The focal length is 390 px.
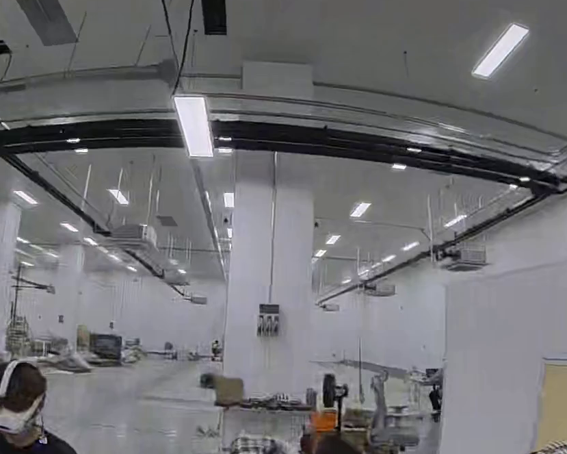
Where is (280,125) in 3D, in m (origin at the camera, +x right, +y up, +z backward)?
(-0.025, 1.163, -4.377)

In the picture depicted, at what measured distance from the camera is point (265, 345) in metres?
4.28

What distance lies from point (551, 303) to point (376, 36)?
4.50 meters

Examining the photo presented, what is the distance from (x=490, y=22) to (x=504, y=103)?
195.9cm

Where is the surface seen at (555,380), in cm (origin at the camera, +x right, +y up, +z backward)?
(91.2, -45.7, -101.4)

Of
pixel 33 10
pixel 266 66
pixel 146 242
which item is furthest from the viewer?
pixel 146 242

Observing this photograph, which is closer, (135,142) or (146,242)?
(135,142)

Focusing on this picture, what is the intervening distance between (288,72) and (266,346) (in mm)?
3771

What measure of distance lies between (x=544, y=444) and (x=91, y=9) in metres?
5.76

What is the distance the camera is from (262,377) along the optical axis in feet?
13.65

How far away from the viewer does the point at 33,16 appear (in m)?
4.01

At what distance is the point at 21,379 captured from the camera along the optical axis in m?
0.99

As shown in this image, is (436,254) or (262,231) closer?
(262,231)

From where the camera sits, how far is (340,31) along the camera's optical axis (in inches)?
189.38

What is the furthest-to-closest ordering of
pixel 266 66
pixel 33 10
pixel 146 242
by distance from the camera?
pixel 146 242 > pixel 266 66 > pixel 33 10

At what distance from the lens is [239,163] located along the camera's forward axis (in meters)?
4.94

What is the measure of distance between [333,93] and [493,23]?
106.11 inches

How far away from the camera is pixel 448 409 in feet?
6.10

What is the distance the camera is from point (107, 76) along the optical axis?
3.99m

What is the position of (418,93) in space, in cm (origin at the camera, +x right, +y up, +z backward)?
(220.9, 220.5, -593.4)

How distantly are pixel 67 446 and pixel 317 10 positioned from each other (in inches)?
198.19

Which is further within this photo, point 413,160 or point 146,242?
point 146,242

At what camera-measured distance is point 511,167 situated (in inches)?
185.52
